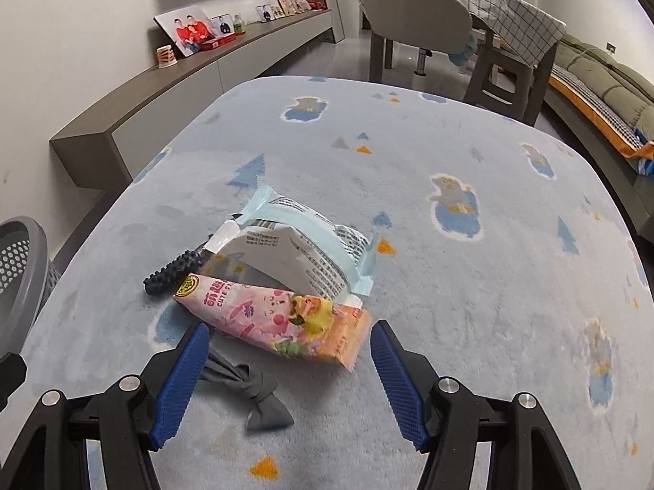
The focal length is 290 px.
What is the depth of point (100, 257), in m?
0.23
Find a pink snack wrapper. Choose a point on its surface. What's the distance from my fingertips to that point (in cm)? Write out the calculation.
Where the fingertips would meet: pixel (292, 338), depth ≈ 12.9 cm
Pink snack wrapper: pixel (286, 323), depth ≈ 15.6 cm
Ahead = object depth - fingertip depth = 15.6 - 12.9 = 2.7 cm
Right of the fingertips ≈ -0.3 cm
Down from the fingertips ≈ -0.1 cm
Distance = sqrt(ahead^2 + right^2 + down^2) = sqrt(2.7^2 + (-0.3)^2 + (-0.1)^2) = 2.7 cm
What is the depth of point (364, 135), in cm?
30.8
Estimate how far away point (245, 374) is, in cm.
15.0
